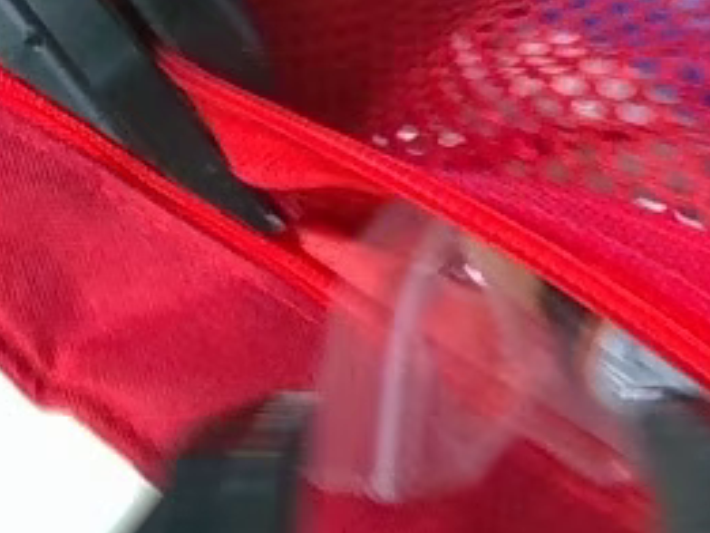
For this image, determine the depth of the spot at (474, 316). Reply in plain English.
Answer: The spot at (474, 316) appears at a camera distance of 12.9 centimetres.
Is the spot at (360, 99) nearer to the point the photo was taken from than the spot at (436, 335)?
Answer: no
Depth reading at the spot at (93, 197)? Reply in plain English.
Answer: The depth at the spot at (93, 197) is 16.0 centimetres.
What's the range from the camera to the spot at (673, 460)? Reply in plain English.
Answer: The spot at (673, 460) appears at a camera distance of 8.6 centimetres.
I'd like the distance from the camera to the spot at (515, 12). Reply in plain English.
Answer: In camera coordinates, the spot at (515, 12) has a depth of 15.2 centimetres.
